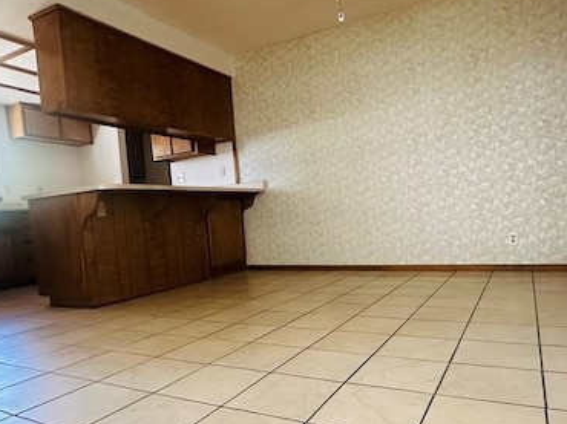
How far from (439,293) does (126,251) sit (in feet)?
8.18

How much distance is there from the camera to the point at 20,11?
3.35 m

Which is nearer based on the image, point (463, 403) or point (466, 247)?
point (463, 403)

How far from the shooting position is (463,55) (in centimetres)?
381

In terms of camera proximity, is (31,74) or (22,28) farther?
(31,74)

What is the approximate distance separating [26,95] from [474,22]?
5.20 m

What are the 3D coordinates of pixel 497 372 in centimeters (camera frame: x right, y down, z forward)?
(78, 59, 143)

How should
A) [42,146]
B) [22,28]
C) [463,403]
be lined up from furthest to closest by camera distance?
[42,146] > [22,28] > [463,403]

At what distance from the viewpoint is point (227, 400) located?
136 cm

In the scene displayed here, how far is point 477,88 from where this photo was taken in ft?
12.3

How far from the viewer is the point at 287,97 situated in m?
4.74

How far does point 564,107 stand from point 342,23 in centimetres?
223

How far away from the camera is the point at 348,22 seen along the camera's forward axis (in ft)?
14.2

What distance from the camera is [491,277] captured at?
11.1ft

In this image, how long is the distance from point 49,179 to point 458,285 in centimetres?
572

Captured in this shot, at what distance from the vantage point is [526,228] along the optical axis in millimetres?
3525

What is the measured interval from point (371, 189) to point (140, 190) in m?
2.22

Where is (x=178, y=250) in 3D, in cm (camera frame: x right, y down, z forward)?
(-100, 39, 397)

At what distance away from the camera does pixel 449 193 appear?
12.6 ft

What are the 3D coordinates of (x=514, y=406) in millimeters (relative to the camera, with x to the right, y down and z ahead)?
(698, 590, 1170)

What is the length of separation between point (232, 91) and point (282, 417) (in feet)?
14.7

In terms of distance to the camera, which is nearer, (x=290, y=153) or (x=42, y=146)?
(x=290, y=153)

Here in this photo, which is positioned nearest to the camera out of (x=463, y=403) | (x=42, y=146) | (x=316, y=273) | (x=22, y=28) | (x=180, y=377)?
(x=463, y=403)
